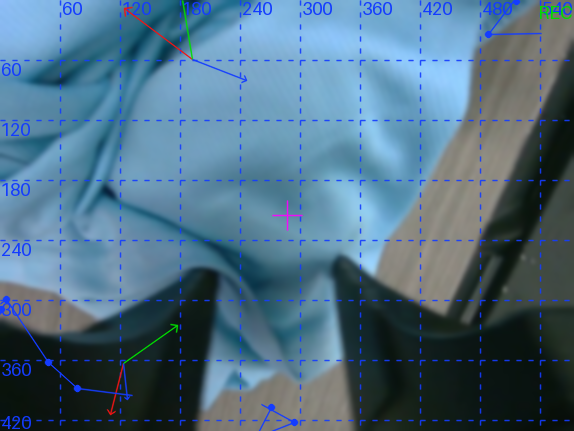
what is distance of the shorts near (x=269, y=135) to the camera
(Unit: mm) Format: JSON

{"result_mm": 107}

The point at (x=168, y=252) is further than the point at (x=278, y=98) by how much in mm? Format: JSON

{"result_mm": 23}

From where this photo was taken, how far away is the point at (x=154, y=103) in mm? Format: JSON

{"result_mm": 117}

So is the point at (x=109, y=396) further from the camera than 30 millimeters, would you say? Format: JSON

{"result": true}

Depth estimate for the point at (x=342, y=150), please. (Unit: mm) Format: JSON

{"result_mm": 111}

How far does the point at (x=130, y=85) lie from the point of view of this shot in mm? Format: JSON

{"result_mm": 126}

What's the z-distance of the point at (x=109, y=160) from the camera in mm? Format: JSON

{"result_mm": 129}

